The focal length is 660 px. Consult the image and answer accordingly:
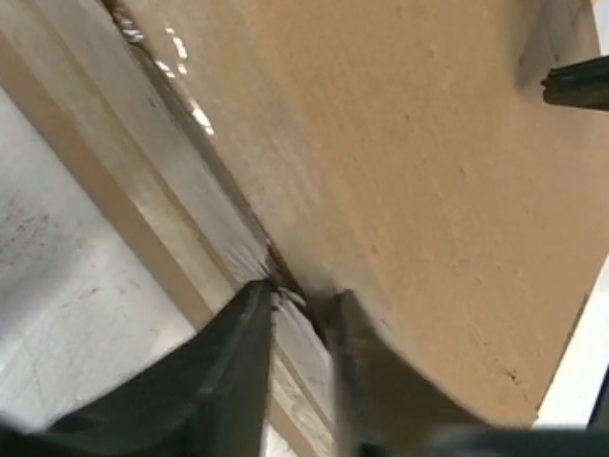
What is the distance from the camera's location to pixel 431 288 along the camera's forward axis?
0.597 ft

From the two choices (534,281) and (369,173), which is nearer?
(369,173)

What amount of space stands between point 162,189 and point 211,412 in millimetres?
67

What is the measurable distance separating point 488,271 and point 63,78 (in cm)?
13.8

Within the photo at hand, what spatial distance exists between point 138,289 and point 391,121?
0.083m

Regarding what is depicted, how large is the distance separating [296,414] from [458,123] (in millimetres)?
100

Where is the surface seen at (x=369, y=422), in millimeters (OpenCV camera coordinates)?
(8, 22, 76)

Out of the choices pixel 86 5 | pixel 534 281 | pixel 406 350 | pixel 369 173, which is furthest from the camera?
pixel 534 281

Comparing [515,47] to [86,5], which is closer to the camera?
[86,5]

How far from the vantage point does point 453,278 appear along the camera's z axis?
0.191m

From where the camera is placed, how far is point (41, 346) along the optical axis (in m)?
0.165

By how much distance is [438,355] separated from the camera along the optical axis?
0.189 meters

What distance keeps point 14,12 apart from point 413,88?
9.1 cm

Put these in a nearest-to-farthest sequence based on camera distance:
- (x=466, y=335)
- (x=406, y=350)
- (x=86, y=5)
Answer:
1. (x=86, y=5)
2. (x=406, y=350)
3. (x=466, y=335)

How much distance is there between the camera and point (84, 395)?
0.175 meters

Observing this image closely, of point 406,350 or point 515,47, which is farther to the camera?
point 515,47

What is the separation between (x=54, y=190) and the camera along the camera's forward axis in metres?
0.162

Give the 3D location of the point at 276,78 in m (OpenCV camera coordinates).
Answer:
(-0.005, -0.029, 0.127)

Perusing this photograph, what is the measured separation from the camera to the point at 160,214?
0.146m

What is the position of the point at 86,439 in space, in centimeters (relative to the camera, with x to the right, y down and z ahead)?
(-2.2, 2.1, 6.7)

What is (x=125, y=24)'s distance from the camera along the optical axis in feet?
0.333

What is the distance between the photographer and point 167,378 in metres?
0.092

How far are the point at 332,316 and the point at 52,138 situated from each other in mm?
78
